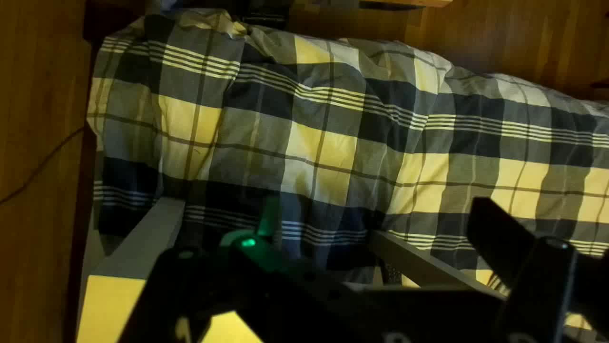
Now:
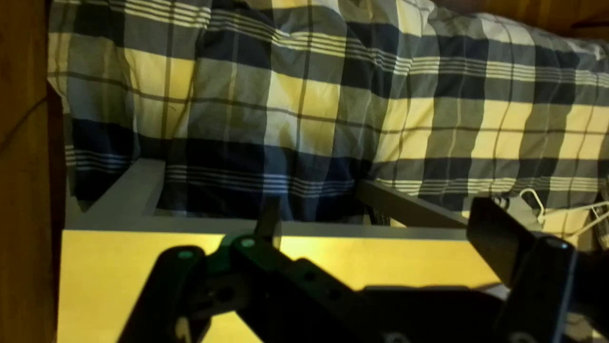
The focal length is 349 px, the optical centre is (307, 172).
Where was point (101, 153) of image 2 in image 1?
[126, 190]
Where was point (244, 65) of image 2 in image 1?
[267, 115]
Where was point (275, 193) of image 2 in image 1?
[288, 239]
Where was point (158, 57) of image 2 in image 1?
[188, 105]
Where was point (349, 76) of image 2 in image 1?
[366, 129]
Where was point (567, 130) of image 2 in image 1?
[585, 193]
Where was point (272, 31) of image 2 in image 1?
[295, 85]
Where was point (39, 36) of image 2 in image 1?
[83, 75]
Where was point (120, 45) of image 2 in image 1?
[154, 92]
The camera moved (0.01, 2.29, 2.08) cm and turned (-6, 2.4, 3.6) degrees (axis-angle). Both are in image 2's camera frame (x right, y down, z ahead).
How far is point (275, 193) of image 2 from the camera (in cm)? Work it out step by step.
Same point in image 1: (288, 239)
Lens distortion: small
Corrected for the turn = (288, 239) rotated by (6, -2.4, -3.6) degrees = (277, 203)
Disparity in y = 203 - 193 = 10 px
Pixels from centre = 203 - 172 = 31 px
Depth = (focal length * move down - pixels from centre * move ahead) / disparity = (349 * 2.29 - 31 * 2.08) / 10 = (799.21 - 64.48) / 10 = 734.73 / 10 = 73.5 cm
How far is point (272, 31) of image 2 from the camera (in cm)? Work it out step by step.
Same point in image 1: (295, 85)
Lens distortion: small
Corrected for the turn = (295, 85) rotated by (6, -2.4, -3.6) degrees = (273, 46)
Disparity in y = 46 - 31 = 15 px
Pixels from centre = 46 - 172 = -126 px
Depth = (focal length * move down - pixels from centre * move ahead) / disparity = (349 * 2.29 - (-126) * 2.08) / 15 = (799.21 - (-262.08)) / 15 = 1061.29 / 15 = 70.8 cm
